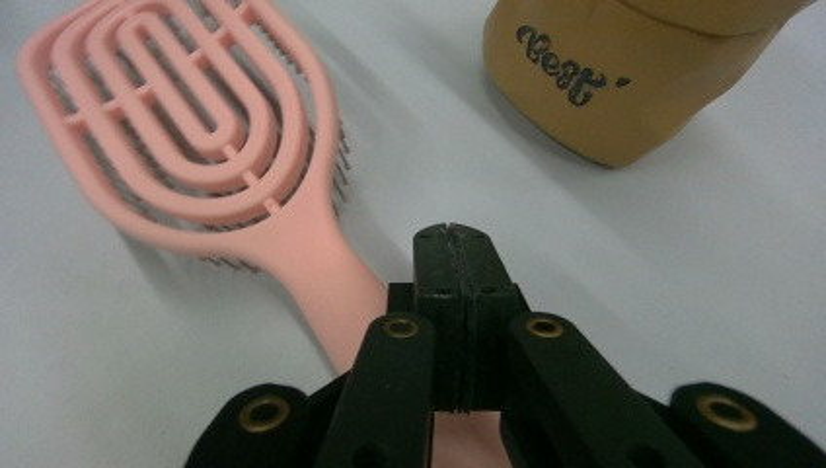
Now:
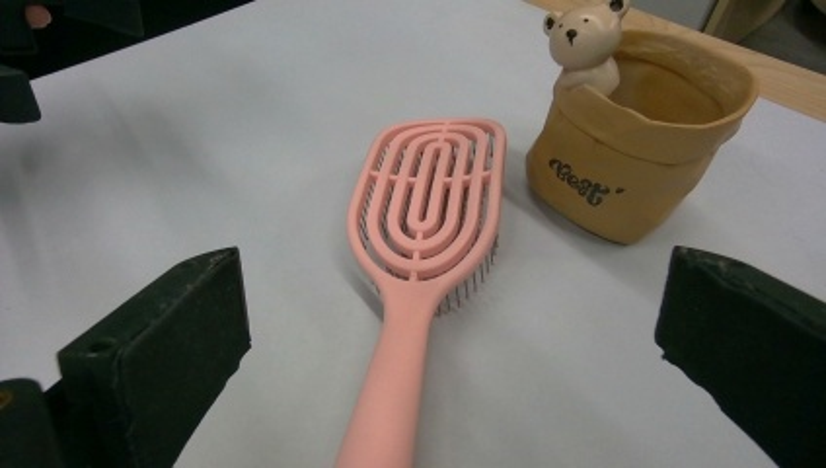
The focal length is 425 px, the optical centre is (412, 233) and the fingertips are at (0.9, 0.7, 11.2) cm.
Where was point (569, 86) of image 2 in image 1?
out of view
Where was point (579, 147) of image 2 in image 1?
[570, 4]
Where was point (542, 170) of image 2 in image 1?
[505, 45]
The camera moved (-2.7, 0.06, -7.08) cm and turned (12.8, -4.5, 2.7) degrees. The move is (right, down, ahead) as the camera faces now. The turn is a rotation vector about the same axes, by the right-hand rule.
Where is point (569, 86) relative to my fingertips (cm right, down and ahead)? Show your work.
In image 1: out of view, so can't triangulate
Estimated depth ≈ 18.2 cm
Right of the camera = (x − centre x) × depth / focal length = (569 − 412) × 18.2 / 425 = 6.7 cm
Down from the camera = (y − centre y) × depth / focal length = (86 − 233) × 18.2 / 425 = -6.3 cm
Offset = (right, down, depth) − fingertips = (6.7, -6.3, 18.2) − (0.9, 0.7, 11.2) = (5.8, -7.0, 7.0) cm
Between the fingers? no
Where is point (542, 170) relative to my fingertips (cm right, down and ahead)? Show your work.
In image 1: (505, 45)
Lens distortion: small
Corrected for the turn = (505, 45) rotated by (-12.8, 4.5, -2.7) degrees = (526, 143)
Parallax in y = 143 − 170 = -27 px
Pixels from centre = 143 − 233 = -90 px
Depth = (focal length × move down − pixels from centre × move ahead) / parallax = (425 × 0.06 − (-90) × (-7.08)) / (-27) = (25.5 − 637.2) / (-27) = -611.7 / (-27) = 22.7 cm
Right of the camera = (x − centre x) × depth / focal length = (542 − 412) × 22.7 / 425 = 6.9 cm
Down from the camera = (y − centre y) × depth / focal length = (170 − 233) × 22.7 / 425 = -3.4 cm
Offset = (right, down, depth) − fingertips = (6.9, -3.4, 22.7) − (0.9, 0.7, 11.2) = (6.0, -4.1, 11.5) cm
Between the fingers? no
